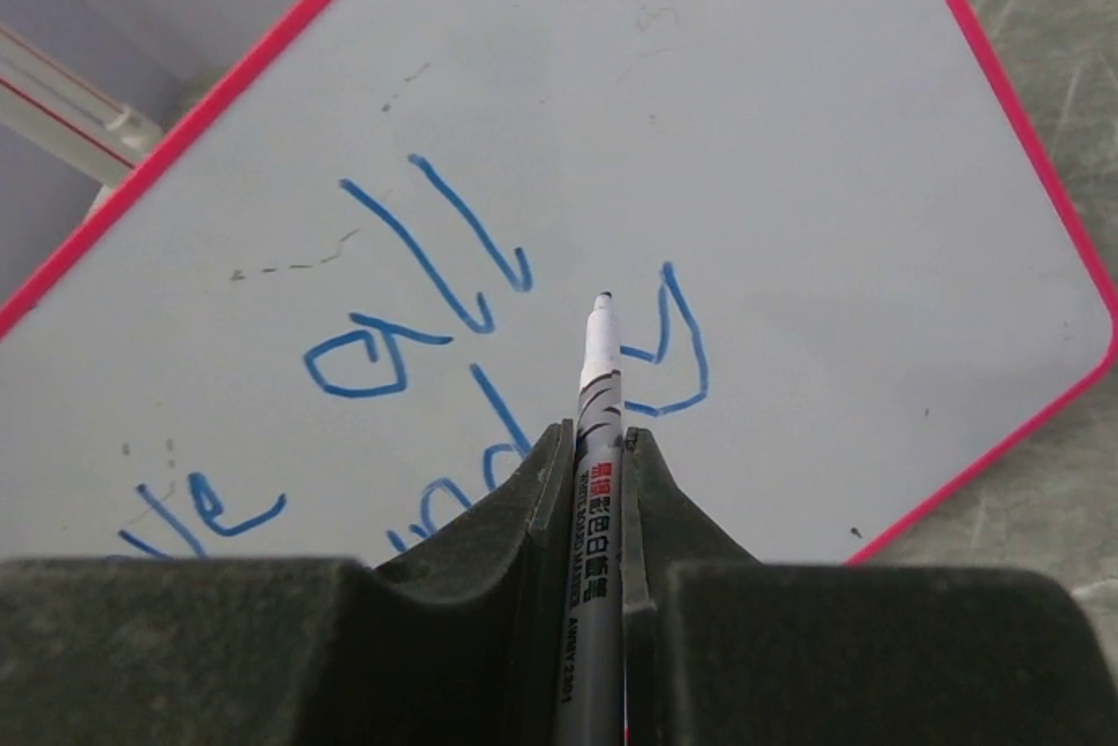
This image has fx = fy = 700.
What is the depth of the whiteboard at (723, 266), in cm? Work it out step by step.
Real size: about 37.4 cm
Edge pixels: (46, 266), (1097, 266)
Size in pixels = 1097 - 46 = 1051 px
Depth = focal length * real size / size in pixels = 700 * 37.4 / 1051 = 24.9 cm
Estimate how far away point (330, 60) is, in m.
0.202
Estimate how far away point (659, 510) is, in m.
0.097
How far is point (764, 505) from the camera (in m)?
0.299
